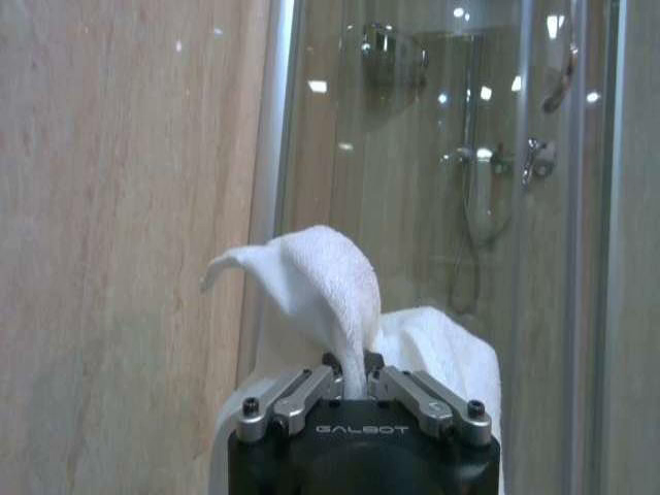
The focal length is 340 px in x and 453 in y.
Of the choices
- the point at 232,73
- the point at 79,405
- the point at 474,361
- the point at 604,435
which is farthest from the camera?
the point at 604,435

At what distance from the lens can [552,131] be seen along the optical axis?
20.86 inches

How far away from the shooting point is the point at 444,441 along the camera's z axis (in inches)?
4.93

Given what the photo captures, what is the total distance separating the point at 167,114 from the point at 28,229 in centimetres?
15.7

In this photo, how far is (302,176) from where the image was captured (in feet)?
1.81

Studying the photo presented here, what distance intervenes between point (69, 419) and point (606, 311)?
0.76 m

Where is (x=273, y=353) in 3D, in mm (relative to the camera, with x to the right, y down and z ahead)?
(-36, 46, 204)

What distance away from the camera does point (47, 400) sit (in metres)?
0.27

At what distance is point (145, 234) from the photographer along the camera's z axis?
34.9 centimetres

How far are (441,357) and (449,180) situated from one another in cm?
37.4

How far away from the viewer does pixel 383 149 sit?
0.55 metres

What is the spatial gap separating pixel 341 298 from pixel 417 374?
4.8cm

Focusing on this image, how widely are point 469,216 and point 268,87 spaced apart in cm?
35.4

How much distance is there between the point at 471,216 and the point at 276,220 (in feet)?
1.00

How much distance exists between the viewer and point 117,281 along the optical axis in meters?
0.32

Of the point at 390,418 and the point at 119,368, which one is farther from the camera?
the point at 119,368

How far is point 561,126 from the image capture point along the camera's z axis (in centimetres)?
53.3

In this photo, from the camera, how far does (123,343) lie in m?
0.33

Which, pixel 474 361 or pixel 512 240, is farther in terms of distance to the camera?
pixel 512 240

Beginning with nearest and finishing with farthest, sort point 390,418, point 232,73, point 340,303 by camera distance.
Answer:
1. point 390,418
2. point 340,303
3. point 232,73

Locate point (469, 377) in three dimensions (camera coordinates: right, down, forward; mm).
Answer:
(86, 60, 214)

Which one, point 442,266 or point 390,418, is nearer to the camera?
point 390,418

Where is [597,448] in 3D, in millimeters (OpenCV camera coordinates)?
(447, 251, 572)
